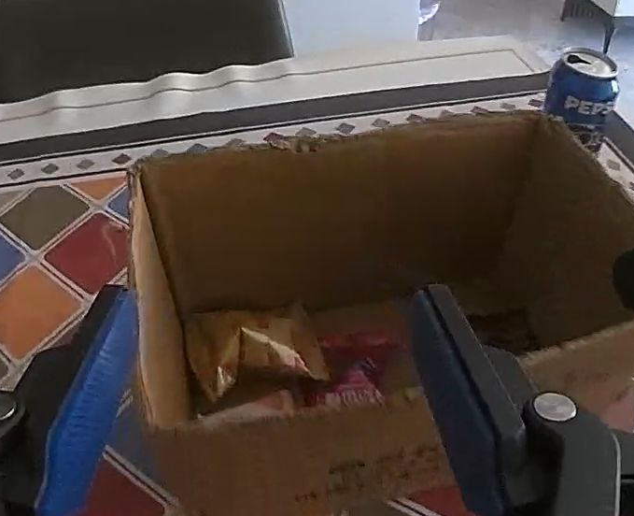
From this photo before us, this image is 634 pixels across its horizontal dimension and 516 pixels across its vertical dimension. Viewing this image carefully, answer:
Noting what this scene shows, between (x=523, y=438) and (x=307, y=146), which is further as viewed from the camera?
(x=307, y=146)

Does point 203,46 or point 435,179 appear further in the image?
point 203,46

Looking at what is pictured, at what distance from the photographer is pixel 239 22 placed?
631mm

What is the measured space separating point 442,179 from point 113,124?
0.38 meters

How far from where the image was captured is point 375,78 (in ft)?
2.01

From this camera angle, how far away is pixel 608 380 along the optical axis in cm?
23.8

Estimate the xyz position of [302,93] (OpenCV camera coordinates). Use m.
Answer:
(-0.015, -0.172, 0.589)

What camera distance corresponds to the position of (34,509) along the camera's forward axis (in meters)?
0.07

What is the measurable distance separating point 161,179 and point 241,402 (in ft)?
0.44

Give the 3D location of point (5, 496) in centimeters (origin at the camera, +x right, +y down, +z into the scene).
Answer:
(-4.1, 3.4, 6.5)

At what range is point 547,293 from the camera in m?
0.34

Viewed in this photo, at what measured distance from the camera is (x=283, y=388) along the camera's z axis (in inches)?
12.85

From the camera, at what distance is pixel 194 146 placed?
529mm

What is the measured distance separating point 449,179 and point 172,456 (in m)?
0.21

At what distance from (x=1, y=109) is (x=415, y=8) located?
46.64 inches

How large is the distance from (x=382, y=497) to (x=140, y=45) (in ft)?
1.81

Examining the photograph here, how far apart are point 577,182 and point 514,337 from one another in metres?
0.12

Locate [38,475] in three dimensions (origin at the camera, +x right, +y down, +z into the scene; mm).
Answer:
(-38, 32, 70)

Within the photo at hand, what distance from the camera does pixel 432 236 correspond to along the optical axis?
35.4cm

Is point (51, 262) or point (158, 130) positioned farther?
point (158, 130)

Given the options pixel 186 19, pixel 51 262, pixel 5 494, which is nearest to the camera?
pixel 5 494

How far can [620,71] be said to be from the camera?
6.636 ft

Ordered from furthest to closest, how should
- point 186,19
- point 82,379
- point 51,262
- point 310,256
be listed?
point 186,19
point 51,262
point 310,256
point 82,379
